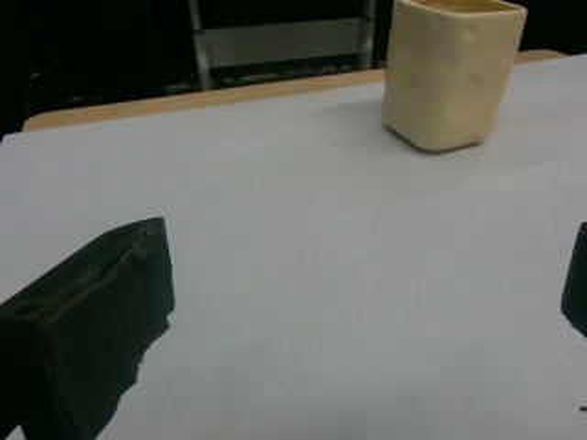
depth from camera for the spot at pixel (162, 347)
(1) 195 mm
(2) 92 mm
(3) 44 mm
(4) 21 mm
1
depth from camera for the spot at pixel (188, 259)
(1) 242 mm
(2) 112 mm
1
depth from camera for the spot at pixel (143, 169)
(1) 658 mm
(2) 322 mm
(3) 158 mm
2
